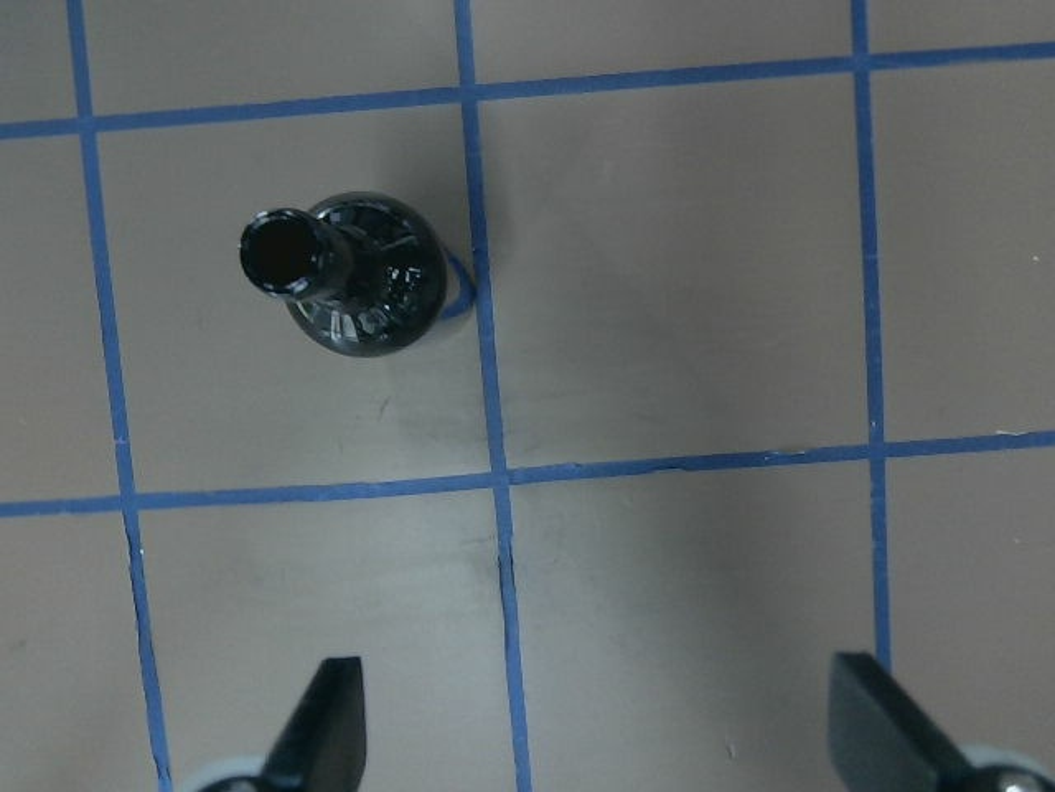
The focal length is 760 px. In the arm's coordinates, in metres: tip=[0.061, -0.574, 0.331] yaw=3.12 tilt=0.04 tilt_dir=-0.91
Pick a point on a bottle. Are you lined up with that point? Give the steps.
Bottle: at (356, 264)
Spot straight below the gripper: (564, 448)
Offset right in the picture ≈ -0.076 m
Offset up in the picture ≈ 0.097 m
Picture right, in the arm's axes = (cos(yaw), sin(yaw)) = (cos(3.12), sin(3.12)) = (-1.000, 0.022)
Picture up, in the arm's axes = (-sin(yaw), cos(yaw)) = (-0.022, -1.000)
Move = offset right * picture right + offset up * picture up = -0.076 * (-1.000, 0.022) + 0.097 * (-0.022, -1.000) = (0.074, -0.099) m
New position = tip + move = (0.061, -0.574) + (0.074, -0.099) = (0.135, -0.673) m
Length of the move = sqrt(0.074^2 + (-0.099)^2) = 0.124 m
Lined up (within 0.02 m)? 0.124 >= 0.02, so no
